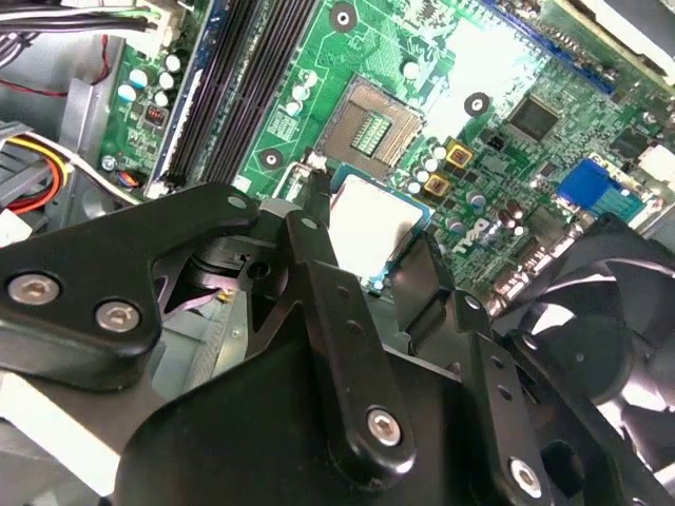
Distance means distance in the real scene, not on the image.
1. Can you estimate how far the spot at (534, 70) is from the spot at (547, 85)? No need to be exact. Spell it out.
One centimetre
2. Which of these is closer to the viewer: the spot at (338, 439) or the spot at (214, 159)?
The spot at (338, 439)
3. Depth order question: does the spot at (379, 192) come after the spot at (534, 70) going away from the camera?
Nope
